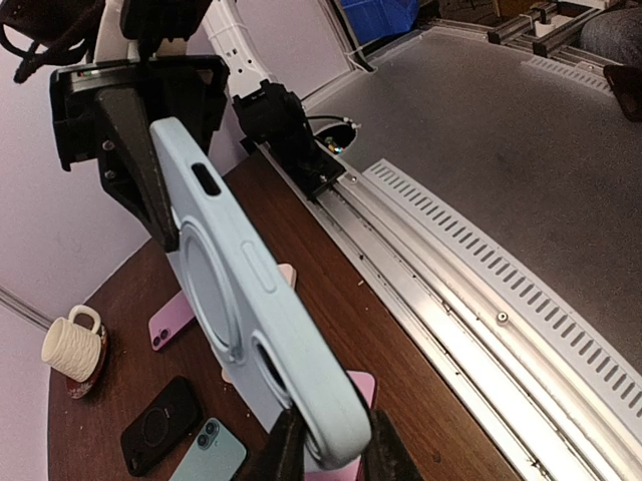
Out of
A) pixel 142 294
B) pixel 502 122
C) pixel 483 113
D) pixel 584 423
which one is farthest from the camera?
pixel 142 294

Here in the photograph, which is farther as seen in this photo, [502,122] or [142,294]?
[142,294]

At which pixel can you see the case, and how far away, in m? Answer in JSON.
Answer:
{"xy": [241, 291], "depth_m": 0.089}

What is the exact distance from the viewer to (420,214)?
0.380 meters

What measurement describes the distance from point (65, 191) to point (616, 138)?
958 millimetres

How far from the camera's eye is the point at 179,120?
0.124 metres

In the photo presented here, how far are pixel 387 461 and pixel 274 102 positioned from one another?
1.451 ft

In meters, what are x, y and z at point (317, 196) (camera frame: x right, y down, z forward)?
(-0.018, -0.077, 0.478)

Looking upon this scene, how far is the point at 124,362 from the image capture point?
0.463 m

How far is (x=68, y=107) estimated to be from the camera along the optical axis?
0.114 m

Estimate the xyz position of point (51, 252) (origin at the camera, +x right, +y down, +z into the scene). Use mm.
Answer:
(-655, 3, 608)

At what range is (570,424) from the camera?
0.641ft

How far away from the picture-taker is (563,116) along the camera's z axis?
1.197 feet

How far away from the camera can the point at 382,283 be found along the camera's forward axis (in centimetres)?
35.6

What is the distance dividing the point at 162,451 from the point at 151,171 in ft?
1.196

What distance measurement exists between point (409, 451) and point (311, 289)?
21.1 cm

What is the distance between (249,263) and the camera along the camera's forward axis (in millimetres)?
92

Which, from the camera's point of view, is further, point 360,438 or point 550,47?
point 550,47
